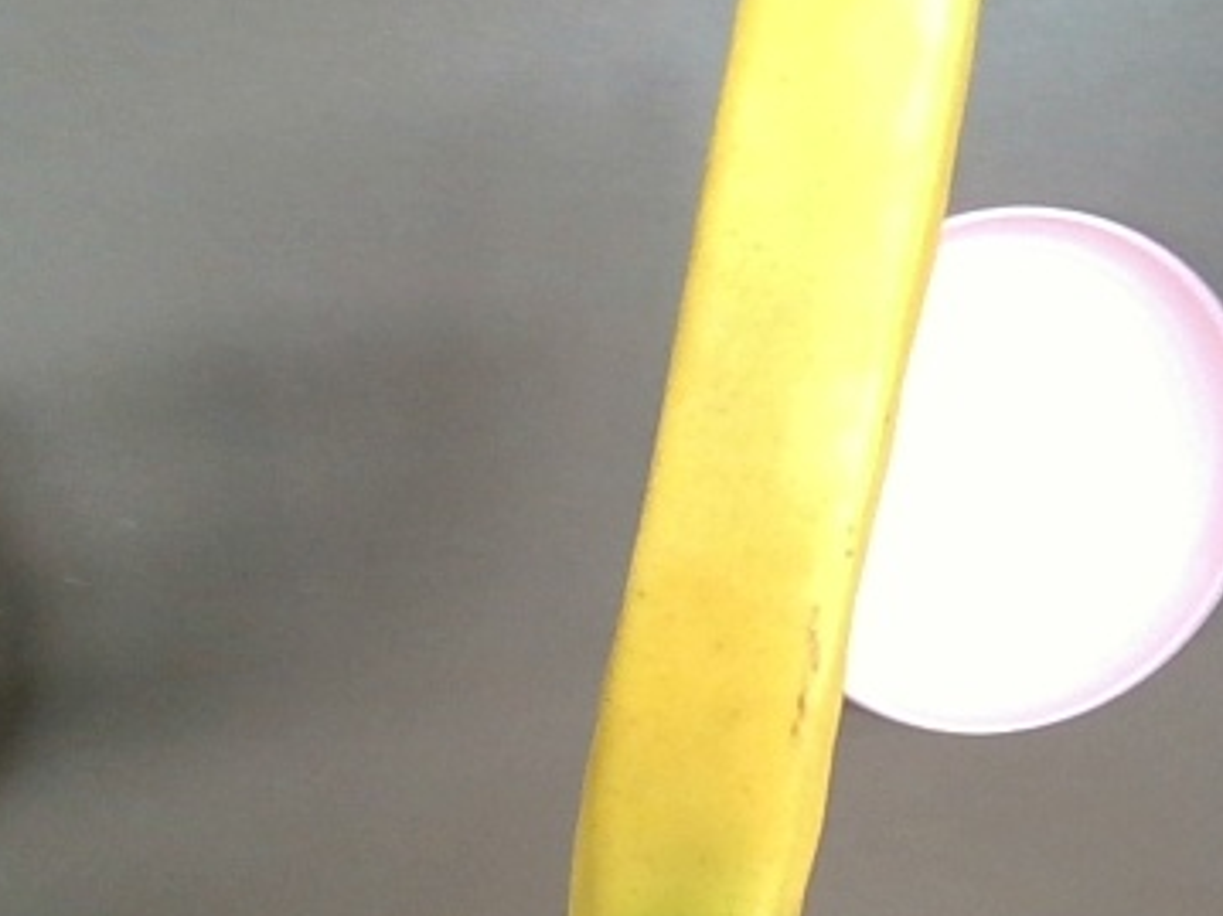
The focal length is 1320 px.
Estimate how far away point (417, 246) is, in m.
0.450
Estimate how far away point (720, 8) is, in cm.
44.0
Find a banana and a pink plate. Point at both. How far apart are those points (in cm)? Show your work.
Banana: pixel (781, 437), depth ≈ 14.3 cm
Pink plate: pixel (1105, 485), depth ≈ 50.0 cm
Gap in the image plane ≈ 13.2 cm
Depth gap = 50.0 − 14.3 = 35.7 cm
Distance = √(gap in the image plane² + depth gap²) = √(13.2² + 35.7²) = 38.1 cm
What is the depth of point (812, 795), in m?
0.153
